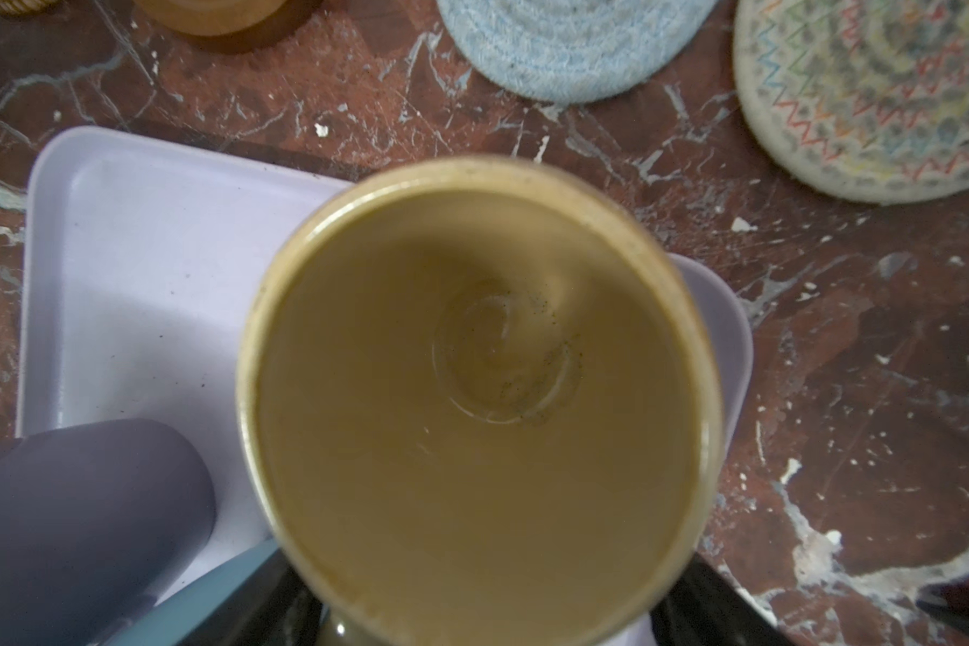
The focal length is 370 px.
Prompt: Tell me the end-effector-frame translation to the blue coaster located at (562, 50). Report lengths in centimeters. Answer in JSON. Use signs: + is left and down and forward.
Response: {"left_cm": -3.3, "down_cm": -11.2, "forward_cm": 9.9}

